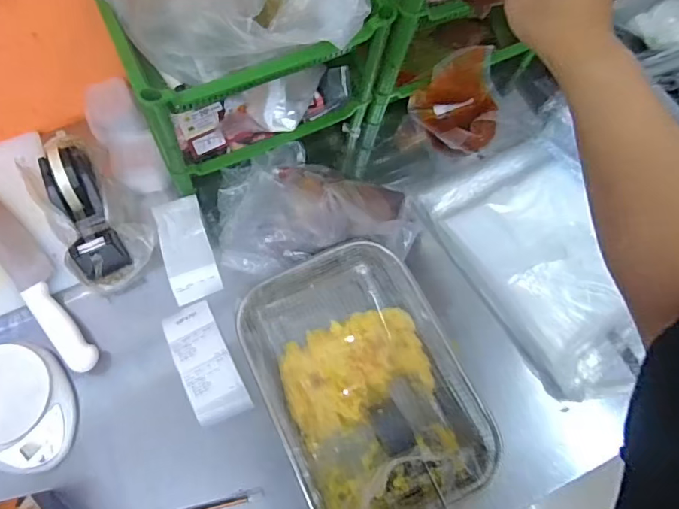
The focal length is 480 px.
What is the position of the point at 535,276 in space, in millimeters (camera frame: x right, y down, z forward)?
(238, 25, 648)

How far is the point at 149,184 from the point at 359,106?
1.040ft

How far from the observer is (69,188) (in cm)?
53.3

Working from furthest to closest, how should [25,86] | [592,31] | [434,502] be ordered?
[25,86], [434,502], [592,31]

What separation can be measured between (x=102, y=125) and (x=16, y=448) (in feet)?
1.344

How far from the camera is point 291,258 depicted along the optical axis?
1.981 feet

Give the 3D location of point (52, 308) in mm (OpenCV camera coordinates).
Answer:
(-347, 66, 542)

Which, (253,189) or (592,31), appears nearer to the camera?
(592,31)

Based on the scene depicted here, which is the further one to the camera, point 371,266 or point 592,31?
point 371,266

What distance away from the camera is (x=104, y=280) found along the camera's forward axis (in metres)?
0.589

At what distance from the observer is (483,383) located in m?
0.634

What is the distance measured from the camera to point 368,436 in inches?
22.71

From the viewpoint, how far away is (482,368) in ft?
2.088

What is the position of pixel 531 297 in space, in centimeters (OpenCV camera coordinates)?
(23.0, 5.0, 63.8)

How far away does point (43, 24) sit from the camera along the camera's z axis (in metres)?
0.510

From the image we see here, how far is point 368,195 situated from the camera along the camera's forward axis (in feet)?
2.042

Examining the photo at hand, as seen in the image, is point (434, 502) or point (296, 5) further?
point (434, 502)

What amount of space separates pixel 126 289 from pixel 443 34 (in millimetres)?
635

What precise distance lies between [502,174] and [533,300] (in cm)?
18.1

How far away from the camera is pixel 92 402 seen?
0.550m

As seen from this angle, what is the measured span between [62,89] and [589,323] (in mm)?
741

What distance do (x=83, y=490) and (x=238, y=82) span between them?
1.594ft

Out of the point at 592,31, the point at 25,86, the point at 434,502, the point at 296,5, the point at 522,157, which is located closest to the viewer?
the point at 592,31
